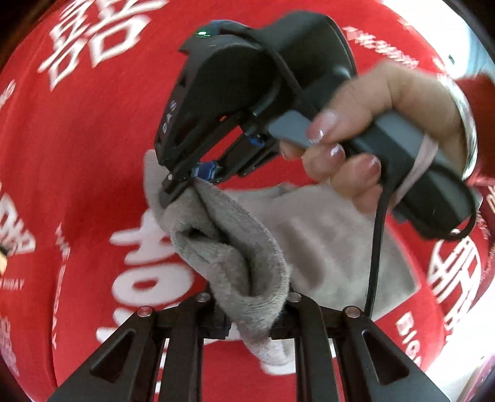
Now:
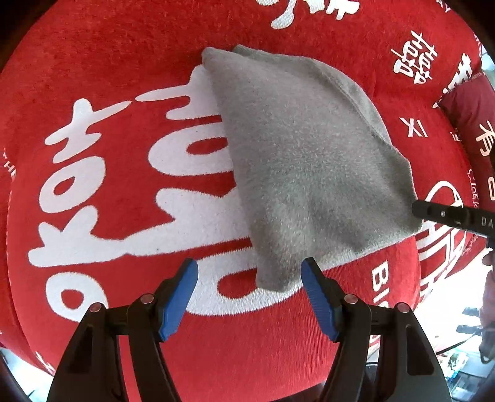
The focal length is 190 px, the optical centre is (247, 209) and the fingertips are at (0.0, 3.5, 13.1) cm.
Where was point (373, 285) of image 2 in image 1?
[399, 331]
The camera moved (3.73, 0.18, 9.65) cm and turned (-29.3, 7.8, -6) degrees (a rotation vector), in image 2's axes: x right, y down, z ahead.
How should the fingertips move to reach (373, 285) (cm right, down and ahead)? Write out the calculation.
Same point in image 1: (399, 331)
Lens distortion: too large to triangulate
Depth by eye: about 18.4 cm
Right of the camera: about 15.7 cm
Down from the camera: about 9.5 cm
Offset = (right, down, depth) - fingertips = (15.7, 9.5, 18.4) - (0.0, 3.5, 13.1) = (15.7, 6.0, 5.3) cm
Is that point where the fingertips would close? no
